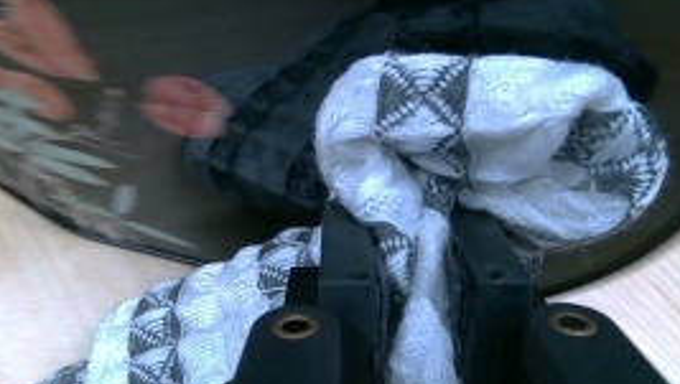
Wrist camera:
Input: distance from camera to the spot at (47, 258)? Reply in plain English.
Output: About 171 millimetres from the camera.
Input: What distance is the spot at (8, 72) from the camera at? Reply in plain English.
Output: It's roughly 110 millimetres from the lens.
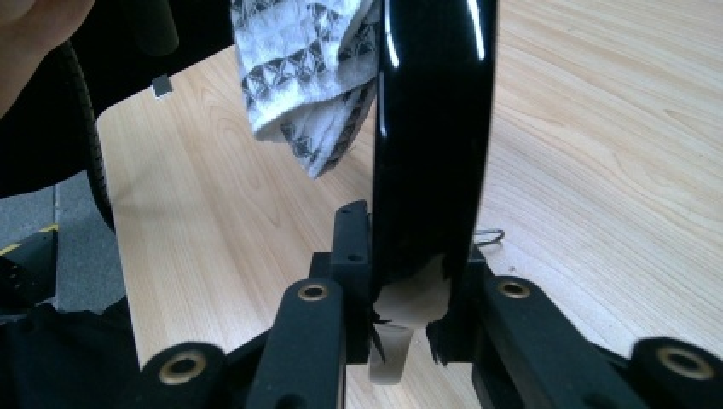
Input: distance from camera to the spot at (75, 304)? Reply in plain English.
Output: About 1091 millimetres from the camera.
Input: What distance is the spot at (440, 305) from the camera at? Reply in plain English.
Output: It's roughly 67 millimetres from the lens.
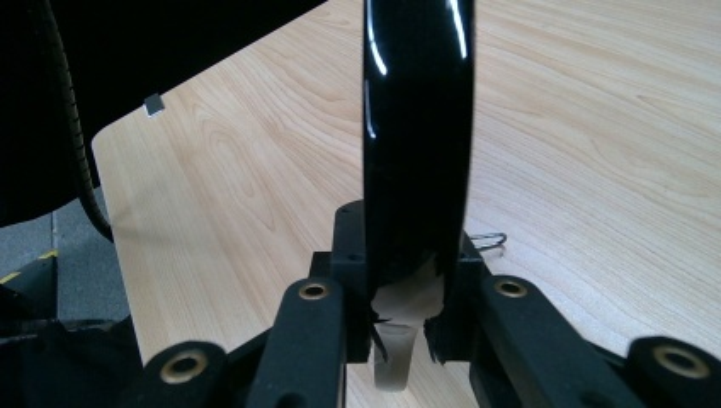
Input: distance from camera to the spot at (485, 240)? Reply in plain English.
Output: About 248 millimetres from the camera.
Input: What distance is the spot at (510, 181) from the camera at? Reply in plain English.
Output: It's roughly 271 millimetres from the lens.
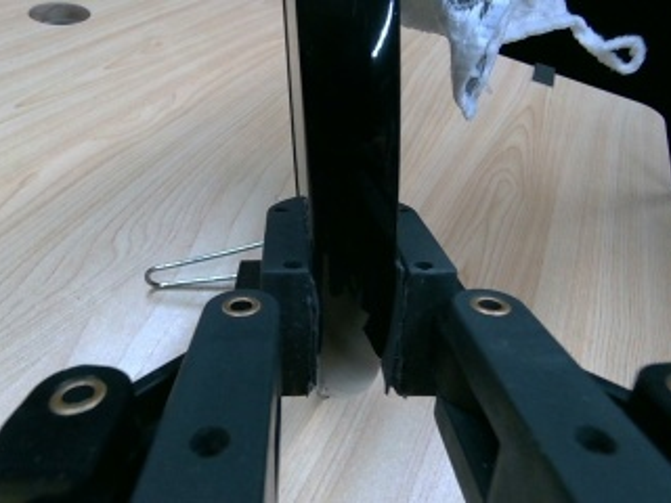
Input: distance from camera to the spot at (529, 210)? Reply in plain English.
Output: About 306 millimetres from the camera.
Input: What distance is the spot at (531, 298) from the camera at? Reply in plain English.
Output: It's roughly 250 millimetres from the lens.
